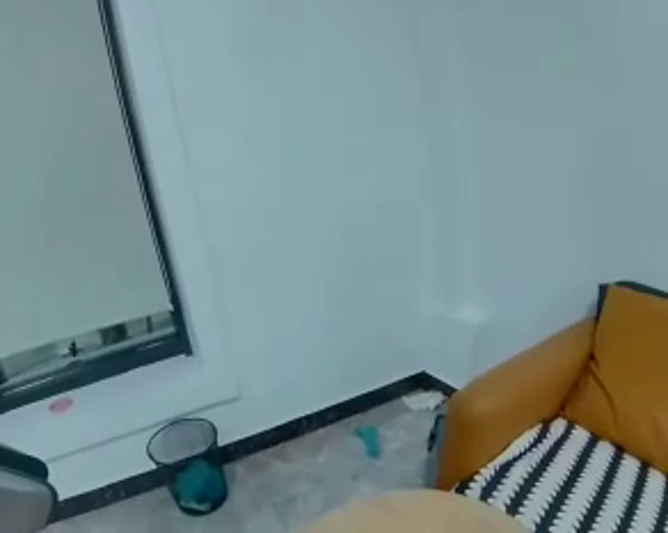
The depth of the point at (142, 90) is 87.5 centimeters.
The depth of the point at (40, 298) is 84.4 centimeters.
The depth of the point at (358, 426) is 130.3 centimeters.
The depth of the point at (17, 197) is 80.3 centimeters.
